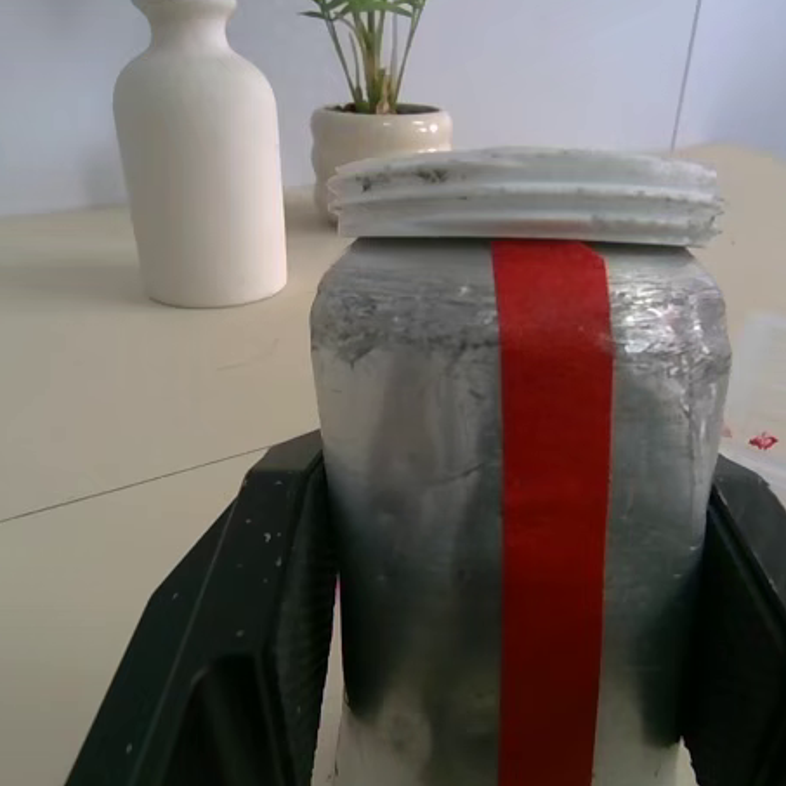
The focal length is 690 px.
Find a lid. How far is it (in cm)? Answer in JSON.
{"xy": [498, 191], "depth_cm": 6.3}
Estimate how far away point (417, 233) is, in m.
0.07
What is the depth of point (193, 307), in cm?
36.1
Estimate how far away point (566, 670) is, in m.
0.07
